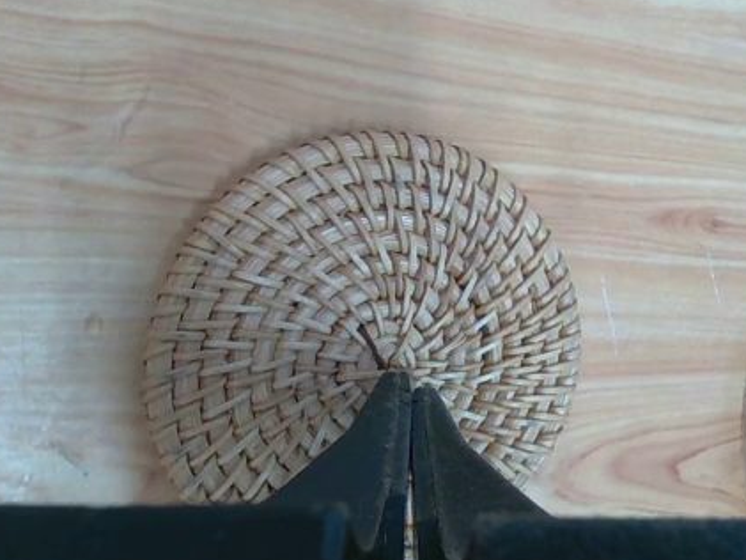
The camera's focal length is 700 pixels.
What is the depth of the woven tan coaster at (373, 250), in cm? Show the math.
True size ≈ 9.5 cm
Edges: (152, 327), (574, 299)
Apparent size = √((574 - 152)² + (327 - 299)²) = 423 px
Distance from the camera = focal length × true size / apparent size = 700 × 9.5 / 423 = 15.7 cm
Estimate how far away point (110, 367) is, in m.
0.136
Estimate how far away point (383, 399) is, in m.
0.127
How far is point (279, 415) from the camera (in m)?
0.140
